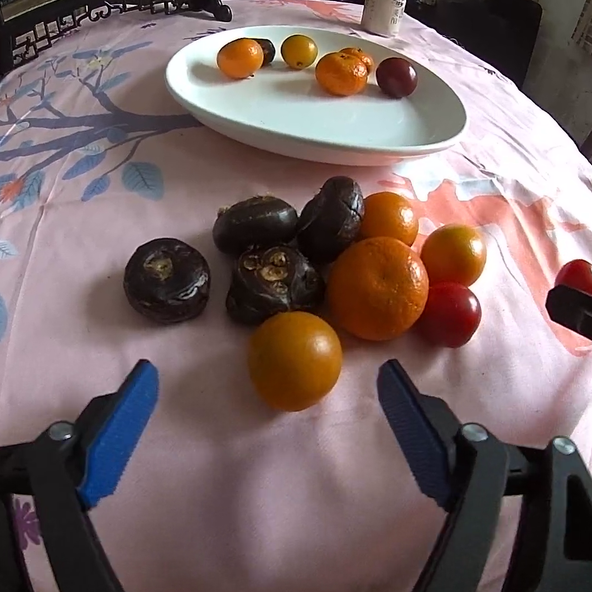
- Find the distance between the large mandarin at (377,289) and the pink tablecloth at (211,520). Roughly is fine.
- A straight line from the large mandarin to the pink tablecloth would be 112 mm long.
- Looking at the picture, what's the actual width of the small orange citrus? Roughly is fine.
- The true width of the small orange citrus is 35 mm.
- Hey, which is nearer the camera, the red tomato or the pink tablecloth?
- Between the red tomato and the pink tablecloth, the one that comes first in depth is the pink tablecloth.
